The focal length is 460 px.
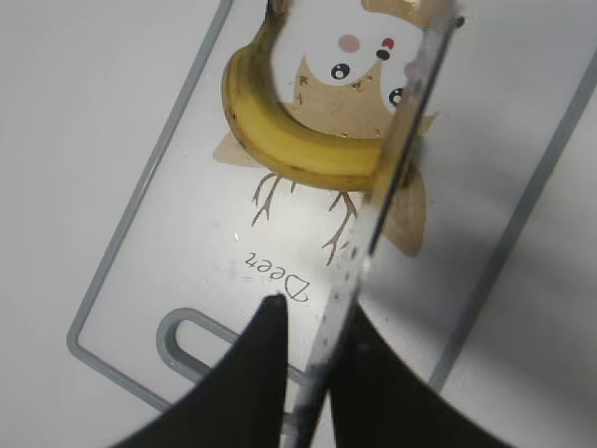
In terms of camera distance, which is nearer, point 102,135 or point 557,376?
point 557,376

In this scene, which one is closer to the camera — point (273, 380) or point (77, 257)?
point (273, 380)

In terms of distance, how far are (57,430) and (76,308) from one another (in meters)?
0.09

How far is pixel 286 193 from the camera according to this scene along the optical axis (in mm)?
287

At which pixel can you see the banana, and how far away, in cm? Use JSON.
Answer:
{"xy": [288, 148], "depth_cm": 25.3}

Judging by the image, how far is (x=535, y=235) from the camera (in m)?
0.26

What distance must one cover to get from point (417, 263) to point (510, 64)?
126mm

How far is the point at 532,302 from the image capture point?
26.3 cm

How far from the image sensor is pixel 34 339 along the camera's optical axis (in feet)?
1.06

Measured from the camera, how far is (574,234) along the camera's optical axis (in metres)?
0.26

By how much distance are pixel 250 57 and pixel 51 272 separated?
7.97 inches

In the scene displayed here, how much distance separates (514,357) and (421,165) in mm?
122

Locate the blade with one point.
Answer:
[401, 158]

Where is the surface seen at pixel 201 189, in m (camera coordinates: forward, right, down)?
(0.298, -0.065, -0.013)

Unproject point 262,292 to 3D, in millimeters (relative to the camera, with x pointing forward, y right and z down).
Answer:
(288, -24, 52)

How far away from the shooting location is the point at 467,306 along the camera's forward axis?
0.875 feet

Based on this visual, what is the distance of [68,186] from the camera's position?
1.051ft

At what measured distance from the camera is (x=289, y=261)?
0.936 feet

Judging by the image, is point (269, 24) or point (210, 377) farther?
point (269, 24)
